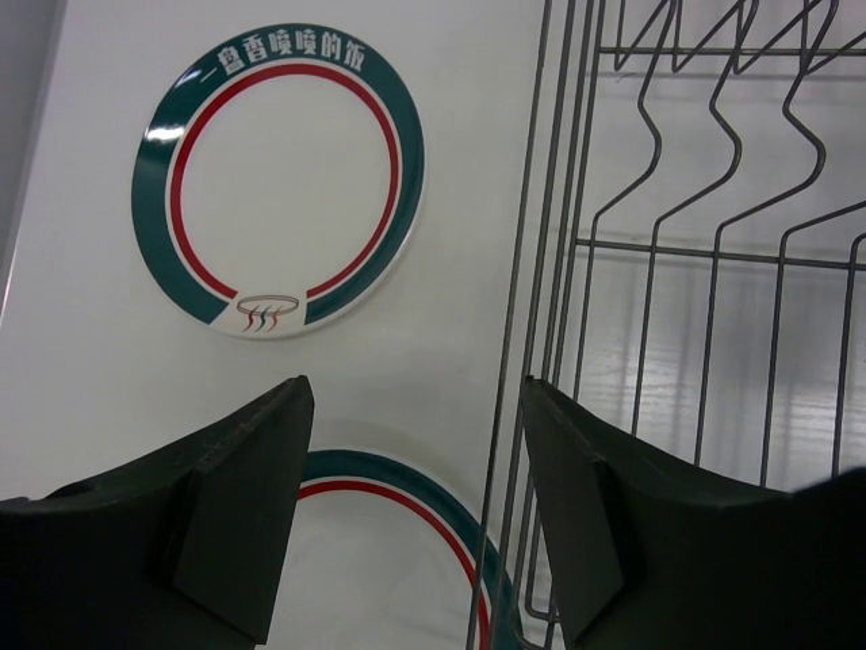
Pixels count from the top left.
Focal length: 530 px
the dish rack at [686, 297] offset left or right of the fingertips = right 14 centimeters
forward gripper travel left to the dish rack = 11 centimeters
